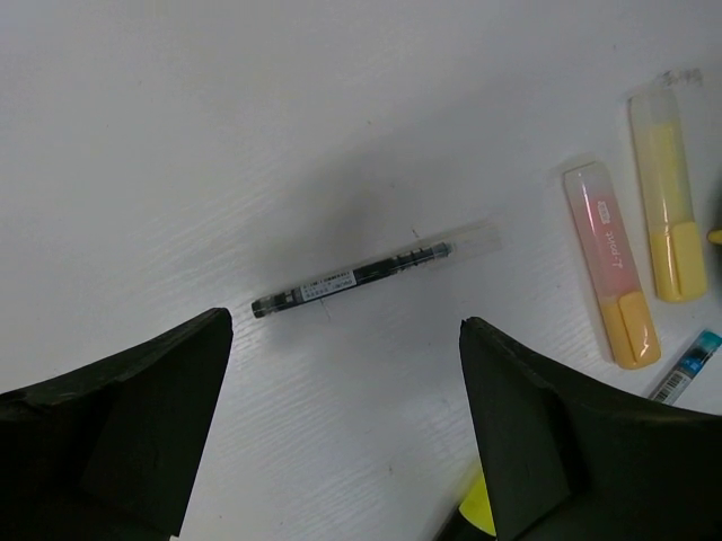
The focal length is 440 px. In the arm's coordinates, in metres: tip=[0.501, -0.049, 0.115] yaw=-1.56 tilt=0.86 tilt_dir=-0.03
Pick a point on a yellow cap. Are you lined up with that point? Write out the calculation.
Yellow cap: pixel (627, 318)
Spot straight below the gripper: (343, 300)
Error right in the image ≈ 0.157 m
Error up in the image ≈ -0.009 m
Image right, in the arm's axes = (cos(yaw), sin(yaw)) = (cos(-1.56), sin(-1.56)) = (0.011, -1.000)
Image up, in the arm's axes = (-sin(yaw), cos(yaw)) = (1.000, 0.011)
Move = error right × image right + error up × image up = 0.157 × (0.011, -1.000) + (-0.009) × (1.000, 0.011) = (-0.007, -0.157) m
Target = tip + move = (0.501, -0.049) + (-0.007, -0.157) = (0.494, -0.206) m
Length of the move = √((-0.007)² + (-0.157)²) = 0.157 m
Lined up (within 0.02 m)? 0.157 ≥ 0.02, so no
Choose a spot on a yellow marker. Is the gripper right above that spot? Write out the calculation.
Yellow marker: pixel (675, 245)
Spot straight below the gripper: (343, 300)
Error right in the image ≈ 0.182 m
Error up in the image ≈ 0.032 m
Image right, in the arm's axes = (cos(yaw), sin(yaw)) = (cos(-1.56), sin(-1.56)) = (0.011, -1.000)
Image up, in the arm's axes = (-sin(yaw), cos(yaw)) = (1.000, 0.011)
Move = error right × image right + error up × image up = 0.182 × (0.011, -1.000) + 0.032 × (1.000, 0.011) = (0.034, -0.182) m
Target = tip + move = (0.501, -0.049) + (0.034, -0.182) = (0.535, -0.231) m
Length of the move = √(0.034² + (-0.182)²) = 0.185 m
Lined up (within 0.02 m)? 0.185 ≥ 0.02, so no
